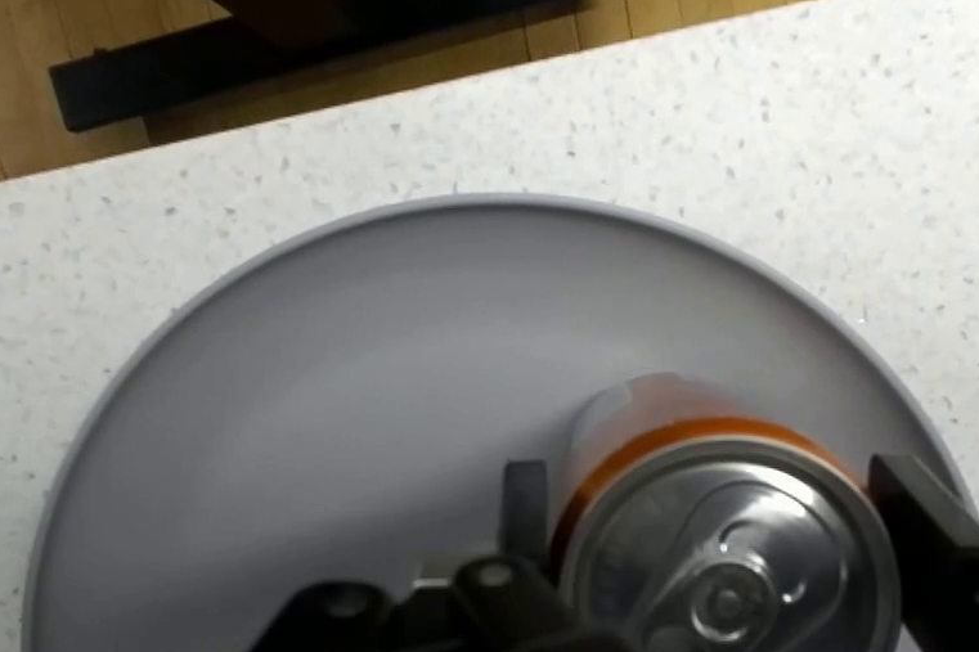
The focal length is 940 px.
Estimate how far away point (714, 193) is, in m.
0.247
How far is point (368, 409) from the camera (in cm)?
25.8
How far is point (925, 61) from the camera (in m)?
0.240
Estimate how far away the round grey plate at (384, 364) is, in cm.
25.2
